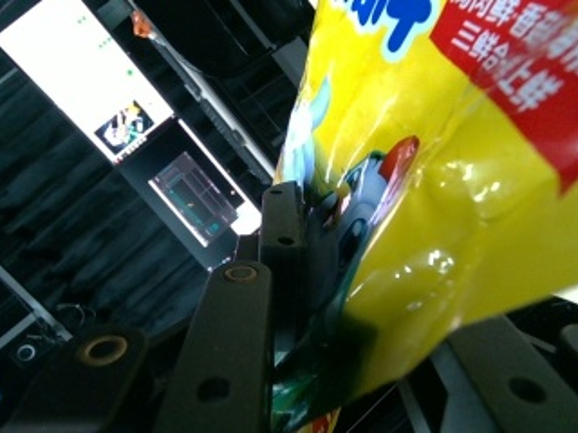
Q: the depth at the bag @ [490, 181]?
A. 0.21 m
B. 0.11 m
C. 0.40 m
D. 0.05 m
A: D.
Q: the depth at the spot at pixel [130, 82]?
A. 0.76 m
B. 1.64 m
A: B.
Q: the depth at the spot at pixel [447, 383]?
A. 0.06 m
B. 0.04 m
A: A.
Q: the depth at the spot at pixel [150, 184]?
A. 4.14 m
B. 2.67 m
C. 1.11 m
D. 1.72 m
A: D.
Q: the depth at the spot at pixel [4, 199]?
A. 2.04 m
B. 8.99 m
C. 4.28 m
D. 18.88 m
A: A.
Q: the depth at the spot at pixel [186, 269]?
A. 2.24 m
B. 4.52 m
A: A.
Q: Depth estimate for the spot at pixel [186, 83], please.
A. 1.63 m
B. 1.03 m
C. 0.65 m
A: A.
